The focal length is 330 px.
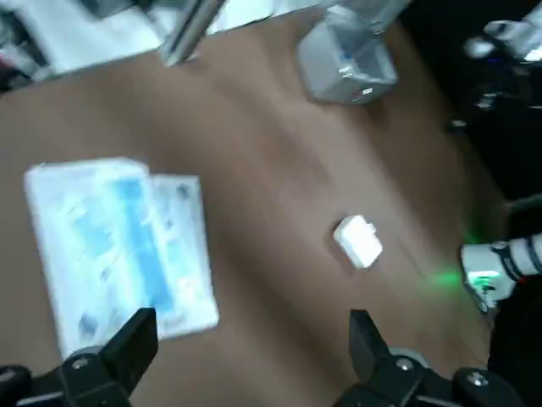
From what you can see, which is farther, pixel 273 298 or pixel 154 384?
pixel 273 298

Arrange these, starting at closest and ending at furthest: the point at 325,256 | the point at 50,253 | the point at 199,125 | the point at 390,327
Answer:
the point at 50,253
the point at 199,125
the point at 325,256
the point at 390,327

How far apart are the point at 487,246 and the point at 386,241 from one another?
0.429 metres

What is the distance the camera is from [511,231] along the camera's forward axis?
142.5cm

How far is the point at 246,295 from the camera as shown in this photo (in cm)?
57.0

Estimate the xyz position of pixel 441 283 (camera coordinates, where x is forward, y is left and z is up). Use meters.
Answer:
(0.972, -0.503, -0.224)

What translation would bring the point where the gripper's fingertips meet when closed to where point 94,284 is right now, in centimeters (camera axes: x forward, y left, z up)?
(26.7, 22.2, -4.8)

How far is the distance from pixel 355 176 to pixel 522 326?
2.358ft

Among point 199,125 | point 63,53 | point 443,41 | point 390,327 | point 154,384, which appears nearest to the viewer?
point 154,384

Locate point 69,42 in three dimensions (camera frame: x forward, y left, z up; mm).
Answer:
(510, 317, 259)

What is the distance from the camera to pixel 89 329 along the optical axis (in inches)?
16.11

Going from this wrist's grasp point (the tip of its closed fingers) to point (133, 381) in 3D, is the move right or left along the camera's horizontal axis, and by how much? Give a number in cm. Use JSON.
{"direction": "left", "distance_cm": 4.2}

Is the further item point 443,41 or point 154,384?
point 443,41

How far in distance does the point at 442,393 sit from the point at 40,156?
1.715 feet

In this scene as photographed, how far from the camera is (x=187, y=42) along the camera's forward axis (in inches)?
23.31

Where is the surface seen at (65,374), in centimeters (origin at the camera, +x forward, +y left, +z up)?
(9.2, 5.9, -4.7)

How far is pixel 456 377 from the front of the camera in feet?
0.312

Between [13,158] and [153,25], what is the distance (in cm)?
35.9

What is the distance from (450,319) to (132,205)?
91.2cm

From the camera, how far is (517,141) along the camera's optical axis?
1390mm

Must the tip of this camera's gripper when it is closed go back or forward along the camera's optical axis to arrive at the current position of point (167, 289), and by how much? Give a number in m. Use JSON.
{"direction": "forward", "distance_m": 0.313}

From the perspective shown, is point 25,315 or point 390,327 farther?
point 390,327

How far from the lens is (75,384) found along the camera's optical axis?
8.6 centimetres

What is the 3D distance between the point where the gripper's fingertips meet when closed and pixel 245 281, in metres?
0.430

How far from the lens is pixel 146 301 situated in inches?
17.64

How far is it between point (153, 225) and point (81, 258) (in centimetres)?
10.2

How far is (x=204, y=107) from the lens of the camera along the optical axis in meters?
0.641
